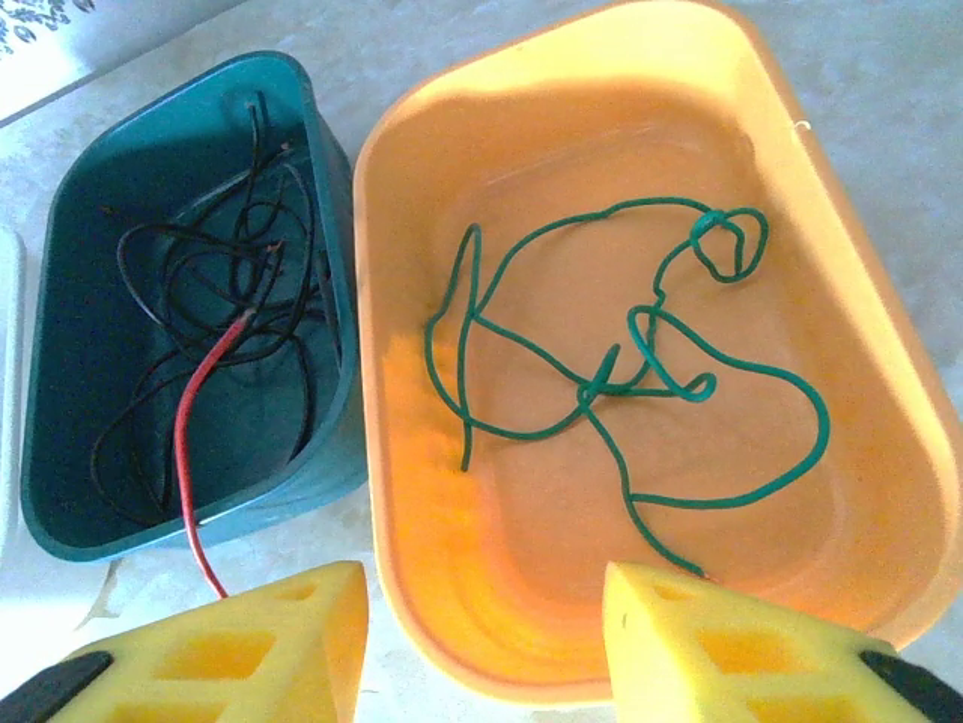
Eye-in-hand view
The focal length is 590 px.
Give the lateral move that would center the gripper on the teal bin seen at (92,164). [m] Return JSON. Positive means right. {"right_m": -0.218}
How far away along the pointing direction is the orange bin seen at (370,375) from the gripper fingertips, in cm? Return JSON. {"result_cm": 11.9}
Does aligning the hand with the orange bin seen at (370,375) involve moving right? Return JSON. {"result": false}
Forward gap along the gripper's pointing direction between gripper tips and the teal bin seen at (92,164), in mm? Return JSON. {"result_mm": 277}
